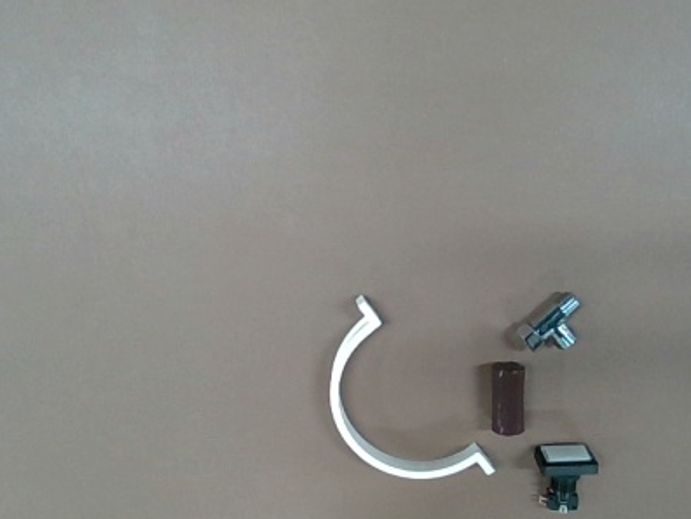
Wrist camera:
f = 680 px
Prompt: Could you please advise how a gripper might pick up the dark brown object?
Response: Close the jaws gently across its narrower width, near the middle, as it may roll if nudged.

Prompt: Checking: how far is the point at (143,271) from the white curved clip seen at (360,441), in cm? Roughly is fine.
Response: 25

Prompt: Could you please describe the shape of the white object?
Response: It is an open, C-shaped arc with a small outward-bent tab at each end.

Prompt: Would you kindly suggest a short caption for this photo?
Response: Four small hardware parts on a brownish surface

